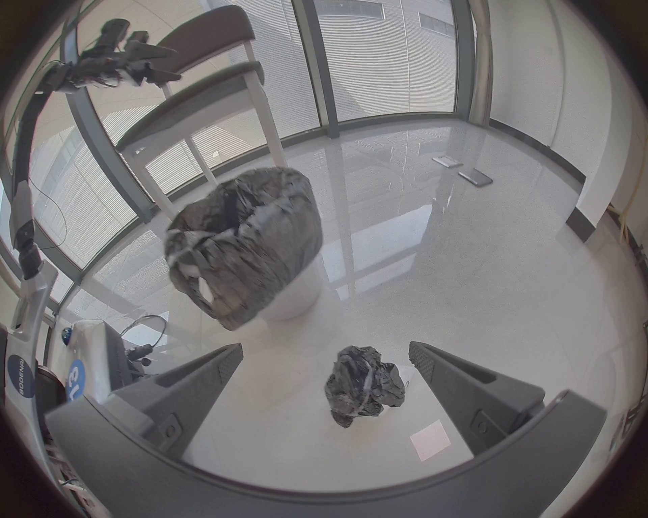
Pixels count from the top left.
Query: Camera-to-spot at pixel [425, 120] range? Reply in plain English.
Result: Looking through the camera, the spot at pixel [425, 120] is about 114.2 cm away.
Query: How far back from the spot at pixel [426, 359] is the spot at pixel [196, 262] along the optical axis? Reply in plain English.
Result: In this image, the spot at pixel [196, 262] is behind the spot at pixel [426, 359] by roughly 8.1 cm.
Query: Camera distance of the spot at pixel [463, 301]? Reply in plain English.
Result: The spot at pixel [463, 301] has a depth from the camera of 29.8 cm.
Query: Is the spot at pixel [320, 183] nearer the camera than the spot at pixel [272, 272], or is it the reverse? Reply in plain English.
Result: Measured from the camera, the closer of the spot at pixel [320, 183] and the spot at pixel [272, 272] is the spot at pixel [272, 272].
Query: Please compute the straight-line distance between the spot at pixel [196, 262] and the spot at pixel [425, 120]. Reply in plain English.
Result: The direct distance between the spot at pixel [196, 262] and the spot at pixel [425, 120] works out to 188.6 cm.
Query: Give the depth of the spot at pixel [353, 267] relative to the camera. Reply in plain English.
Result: The distance between the camera and the spot at pixel [353, 267] comes out to 40.7 cm.
